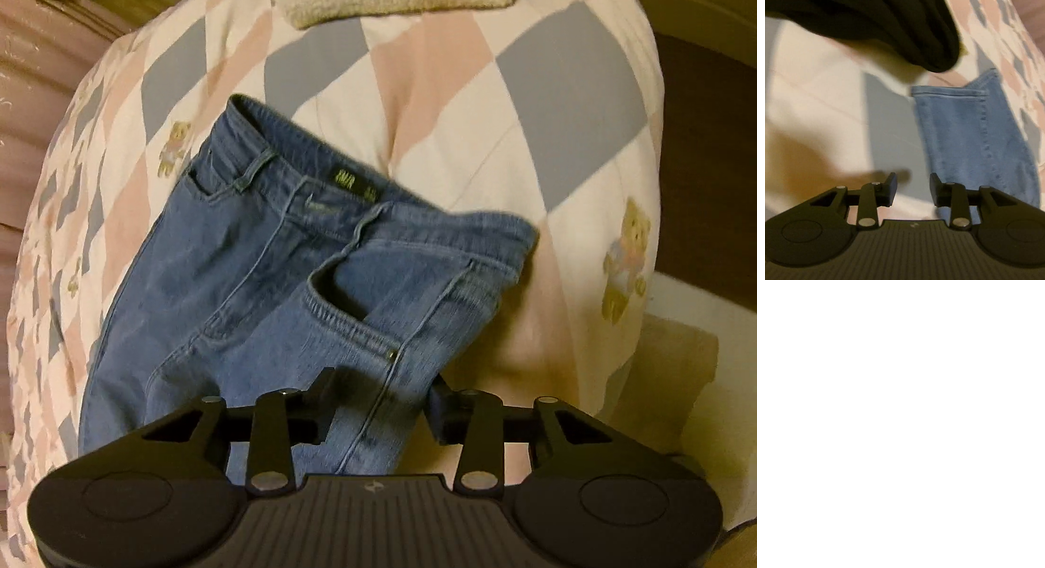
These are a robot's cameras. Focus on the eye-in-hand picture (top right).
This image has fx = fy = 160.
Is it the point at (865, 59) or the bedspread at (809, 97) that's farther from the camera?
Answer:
The point at (865, 59).
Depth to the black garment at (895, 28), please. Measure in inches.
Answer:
5.4 inches.
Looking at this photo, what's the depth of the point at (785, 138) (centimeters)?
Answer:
13.0 centimeters.
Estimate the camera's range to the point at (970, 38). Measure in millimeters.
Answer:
262 millimeters.
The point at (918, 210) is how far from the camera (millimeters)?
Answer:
191 millimeters.
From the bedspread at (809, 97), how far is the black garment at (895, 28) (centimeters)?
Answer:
11.4 centimeters.
